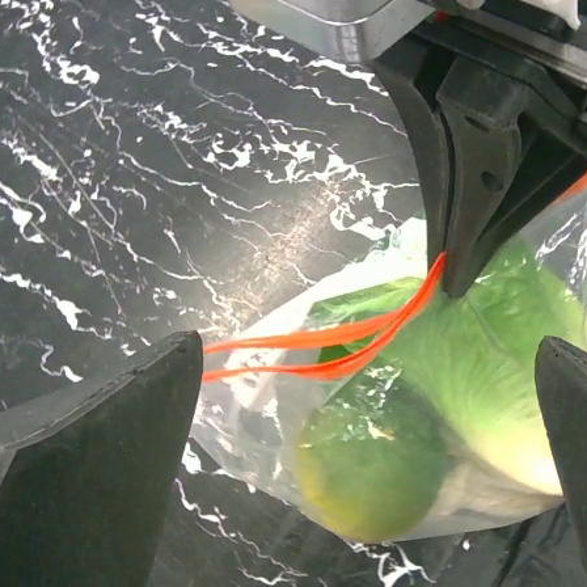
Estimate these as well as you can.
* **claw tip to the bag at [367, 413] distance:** 9 centimeters
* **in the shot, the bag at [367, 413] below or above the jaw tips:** below
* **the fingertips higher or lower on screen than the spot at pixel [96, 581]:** higher
